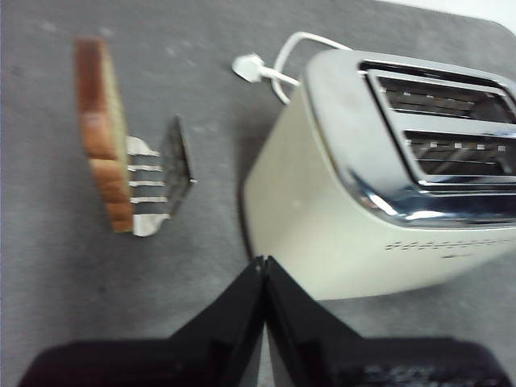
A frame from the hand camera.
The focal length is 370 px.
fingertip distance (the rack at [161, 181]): 267 mm.
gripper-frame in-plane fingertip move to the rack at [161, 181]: Left 105 mm, then down 48 mm.
